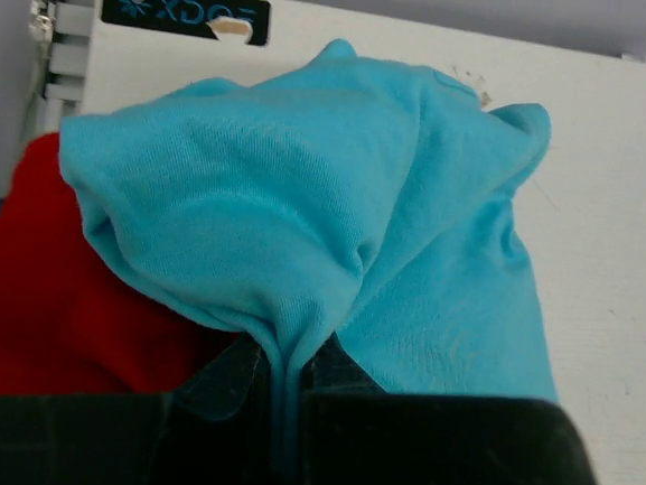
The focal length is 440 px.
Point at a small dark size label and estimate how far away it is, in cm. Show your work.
Position in the image: (204, 21)
Edge pixels: (106, 22), (268, 22)
Size in pixels = 268 - 106 = 162 px
Actual size ≈ 10.6 cm
Distance from the camera = focal length * actual size / size in pixels = 440 * 10.6 / 162 = 28.8 cm
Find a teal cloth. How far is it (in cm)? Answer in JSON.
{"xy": [301, 206], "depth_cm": 12.8}
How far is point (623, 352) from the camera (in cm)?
32.2
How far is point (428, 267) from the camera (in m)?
0.182
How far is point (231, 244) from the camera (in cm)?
11.9
